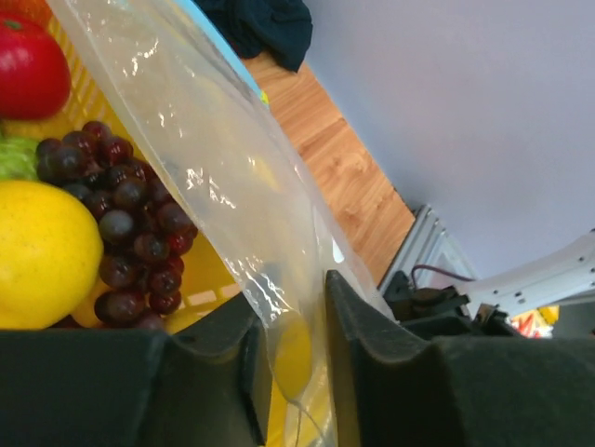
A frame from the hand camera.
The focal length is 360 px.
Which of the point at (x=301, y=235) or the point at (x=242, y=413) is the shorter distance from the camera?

The point at (x=242, y=413)

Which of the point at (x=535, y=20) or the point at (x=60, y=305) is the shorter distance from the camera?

The point at (x=60, y=305)

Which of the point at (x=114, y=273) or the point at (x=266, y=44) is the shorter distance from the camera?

The point at (x=114, y=273)

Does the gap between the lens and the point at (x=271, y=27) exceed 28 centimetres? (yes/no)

Yes

